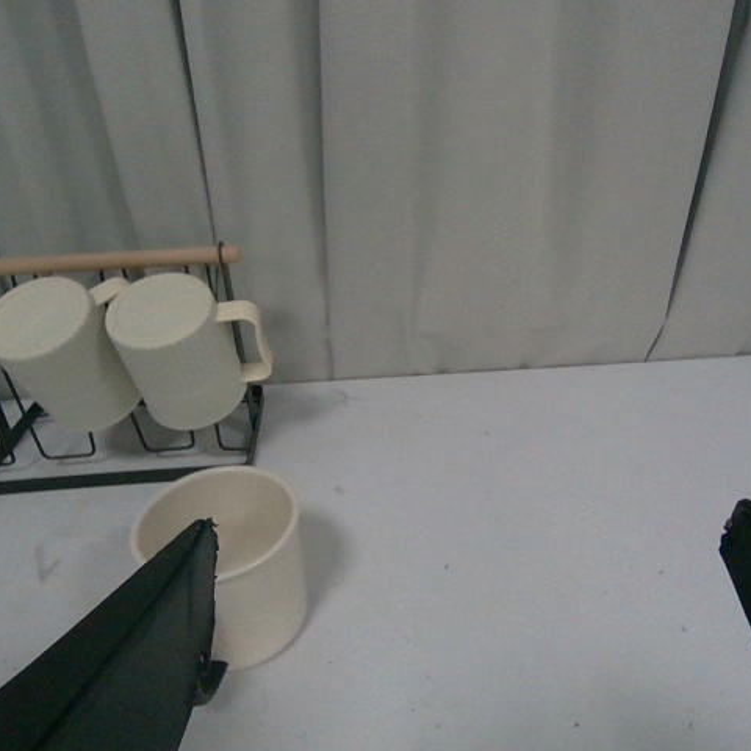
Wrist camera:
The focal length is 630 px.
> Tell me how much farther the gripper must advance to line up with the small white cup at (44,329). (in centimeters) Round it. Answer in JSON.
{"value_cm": 31}
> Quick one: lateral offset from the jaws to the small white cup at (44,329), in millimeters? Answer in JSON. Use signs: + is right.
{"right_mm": -250}
